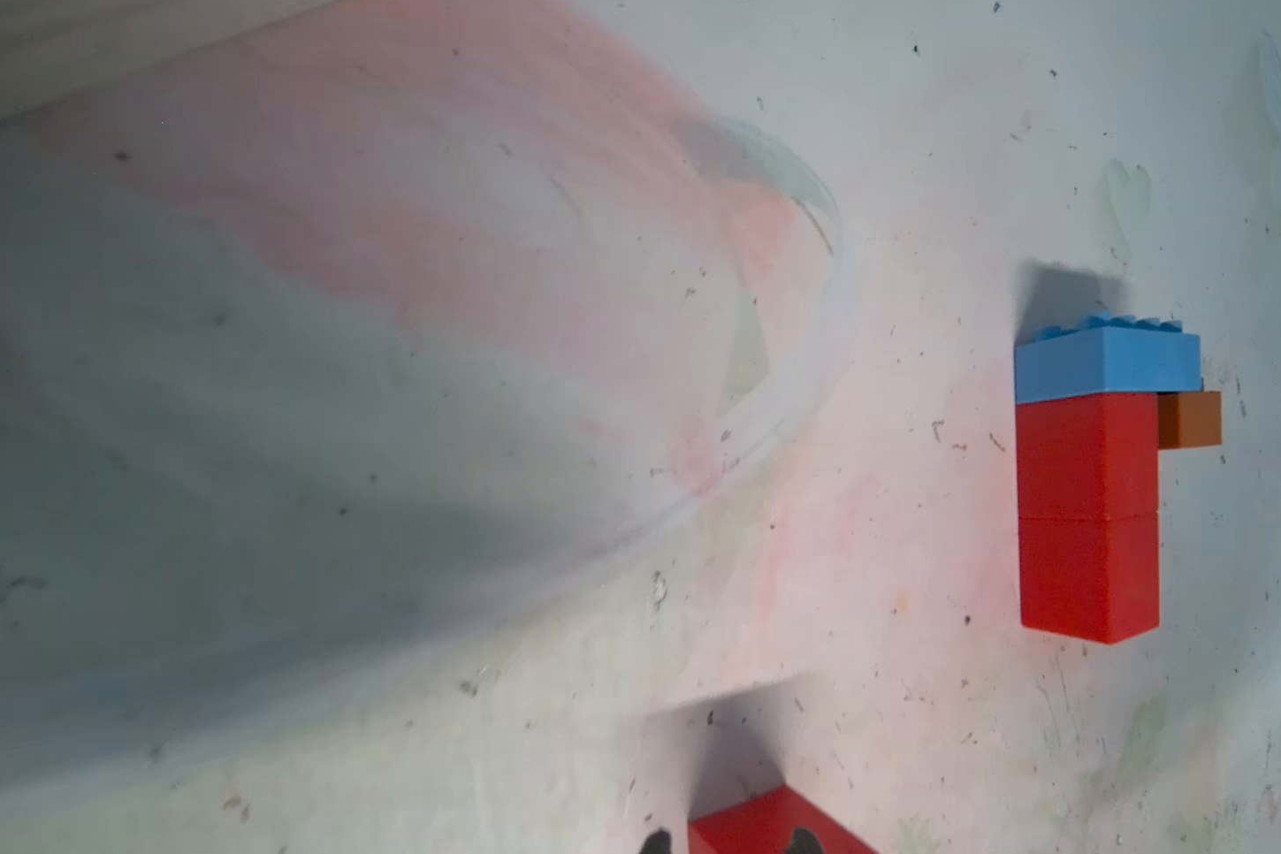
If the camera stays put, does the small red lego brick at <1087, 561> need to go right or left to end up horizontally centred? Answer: left
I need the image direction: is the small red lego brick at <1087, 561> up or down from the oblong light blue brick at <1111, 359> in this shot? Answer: down
